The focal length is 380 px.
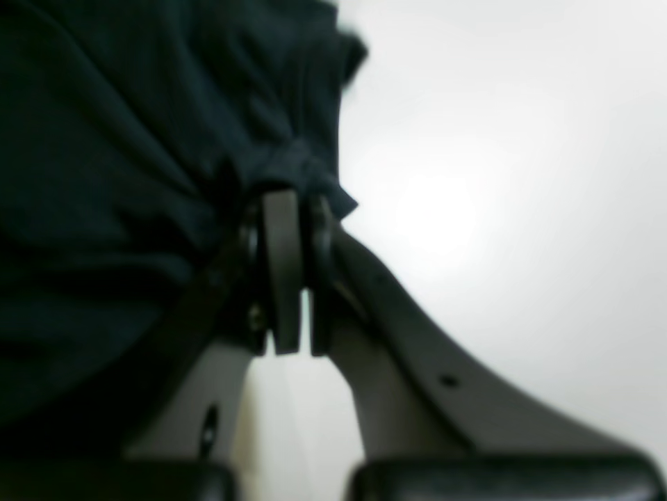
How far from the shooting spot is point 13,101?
15.7cm

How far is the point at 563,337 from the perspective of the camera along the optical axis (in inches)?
6.71

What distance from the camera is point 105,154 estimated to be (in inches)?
6.19

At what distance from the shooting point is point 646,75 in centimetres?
21.6

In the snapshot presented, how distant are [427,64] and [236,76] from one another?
0.10m

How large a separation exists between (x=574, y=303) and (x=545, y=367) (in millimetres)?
32

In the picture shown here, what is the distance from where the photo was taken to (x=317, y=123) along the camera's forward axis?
0.567ft

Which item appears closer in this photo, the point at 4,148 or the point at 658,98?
the point at 4,148

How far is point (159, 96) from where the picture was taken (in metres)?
0.16

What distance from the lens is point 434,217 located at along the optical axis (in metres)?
0.18

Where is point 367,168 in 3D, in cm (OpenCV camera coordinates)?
(1.5, -3.8, 18.0)

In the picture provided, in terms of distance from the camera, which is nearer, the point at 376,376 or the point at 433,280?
the point at 376,376

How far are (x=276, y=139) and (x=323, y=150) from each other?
0.02 m

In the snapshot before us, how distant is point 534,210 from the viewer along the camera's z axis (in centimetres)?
18.5

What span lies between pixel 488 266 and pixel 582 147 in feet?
0.27

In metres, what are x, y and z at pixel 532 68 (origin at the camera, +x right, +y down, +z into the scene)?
(0.103, -0.095, 0.208)

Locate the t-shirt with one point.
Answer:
(27, 209)
